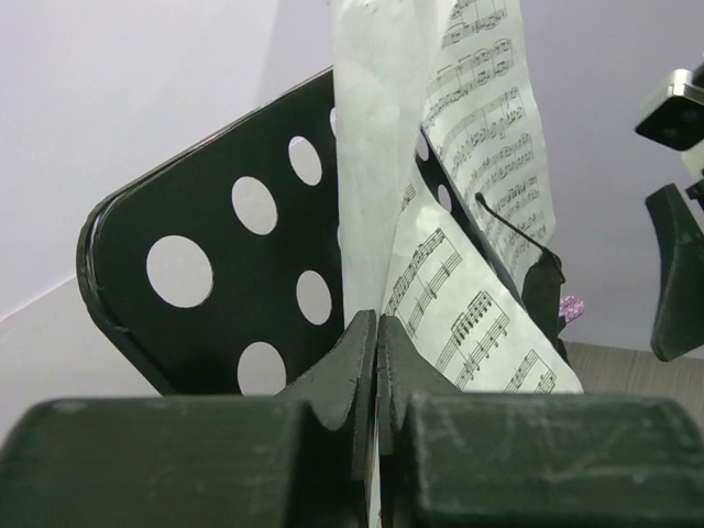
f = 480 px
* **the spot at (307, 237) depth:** 0.194 meters.
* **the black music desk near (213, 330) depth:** 0.153 meters.
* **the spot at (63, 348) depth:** 0.592 meters.
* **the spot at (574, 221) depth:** 0.841 meters.
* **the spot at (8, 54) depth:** 0.569 meters.
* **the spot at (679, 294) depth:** 0.273 meters.
